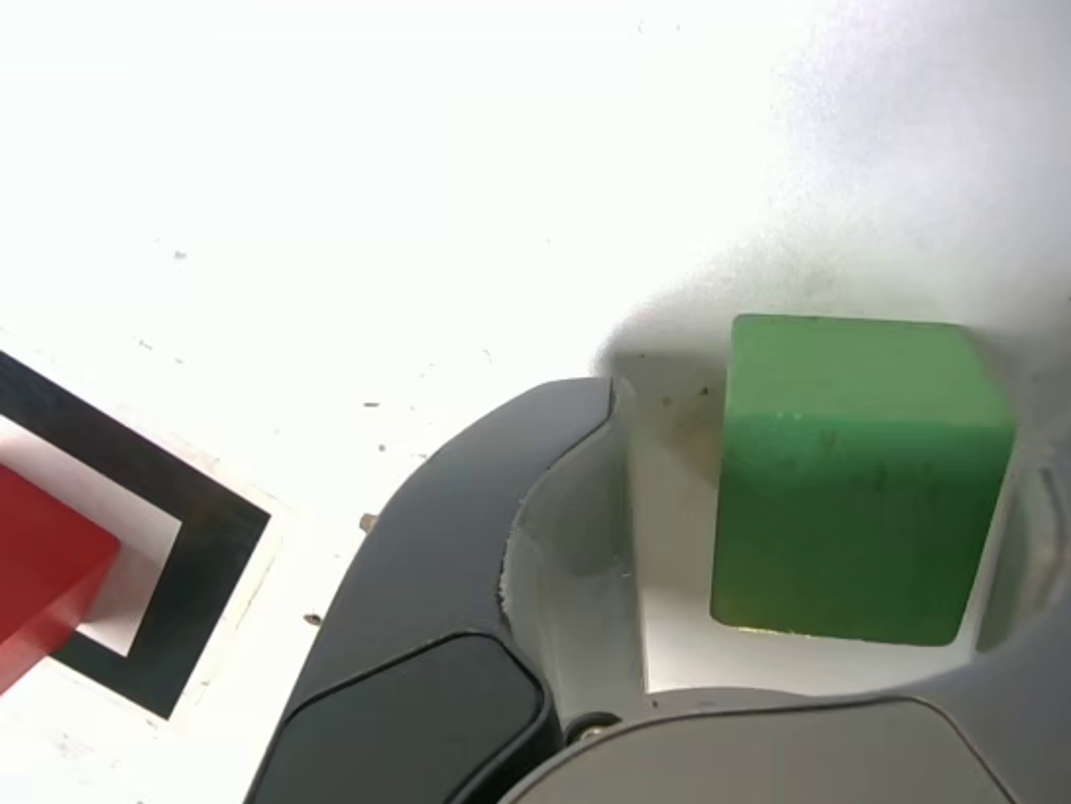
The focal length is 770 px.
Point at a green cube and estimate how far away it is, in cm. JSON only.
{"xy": [855, 480], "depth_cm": 10.5}
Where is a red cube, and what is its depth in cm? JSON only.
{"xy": [40, 565], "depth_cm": 17.9}
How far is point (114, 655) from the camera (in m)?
0.219
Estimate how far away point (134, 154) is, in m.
0.144
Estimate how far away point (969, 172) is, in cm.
12.2
